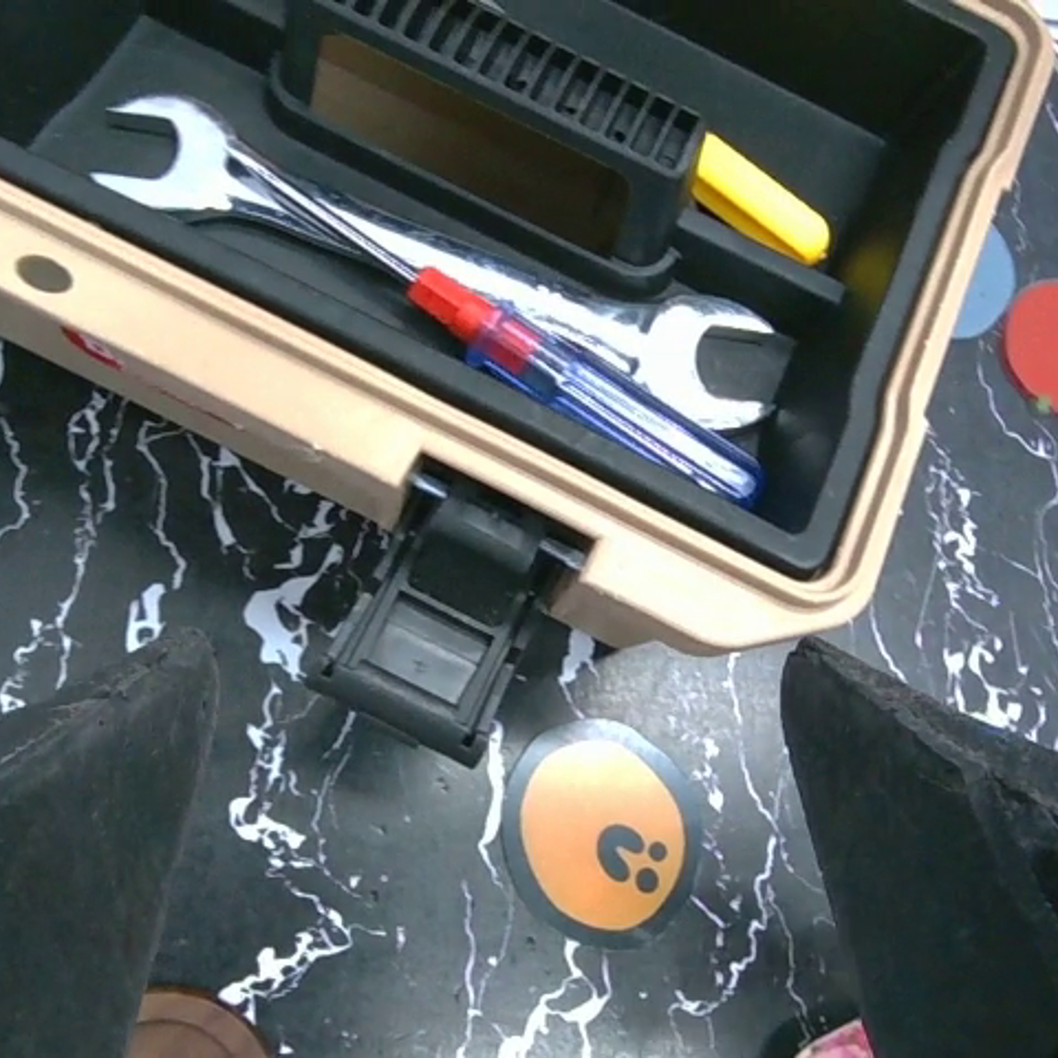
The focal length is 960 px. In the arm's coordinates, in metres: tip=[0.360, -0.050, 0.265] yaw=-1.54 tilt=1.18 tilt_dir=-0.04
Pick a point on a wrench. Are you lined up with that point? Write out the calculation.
Wrench: pixel (642, 336)
Going straight down, the gripper lands at: (440, 720)
Gap right in the picture ≈ 0.063 m
Gap up in the picture ≈ 0.122 m
Picture right, in the arm's axes = (cos(yaw), sin(yaw)) = (cos(-1.54), sin(-1.54)) = (0.031, -1.000)
Picture up, in the arm's axes = (-sin(yaw), cos(yaw)) = (1.000, 0.031)
Move = gap right × picture right + gap up × picture up = 0.063 × (0.031, -1.000) + 0.122 × (1.000, 0.031) = (0.124, -0.059) m
Target = tip + move = (0.360, -0.050) + (0.124, -0.059) = (0.484, -0.109) m
Distance to move = √(0.124² + (-0.059)²) = 0.137 m
Lined up (within 0.02 m)? 0.137 ≥ 0.02, so no
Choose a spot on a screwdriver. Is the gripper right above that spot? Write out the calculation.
Screwdriver: pixel (519, 353)
Going straight down, the gripper lands at: (440, 720)
Gap right in the picture ≈ 0.021 m
Gap up in the picture ≈ 0.107 m
Picture right, in the arm's axes = (cos(yaw), sin(yaw)) = (cos(-1.54), sin(-1.54)) = (0.031, -1.000)
Picture up, in the arm's axes = (-sin(yaw), cos(yaw)) = (1.000, 0.031)
Move = gap right × picture right + gap up × picture up = 0.021 × (0.031, -1.000) + 0.107 × (1.000, 0.031) = (0.108, -0.018) m
Target = tip + move = (0.360, -0.050) + (0.108, -0.018) = (0.468, -0.068) m
Distance to move = √(0.108² + (-0.018)²) = 0.109 m
Lined up (within 0.02 m)? 0.109 ≥ 0.02, so no
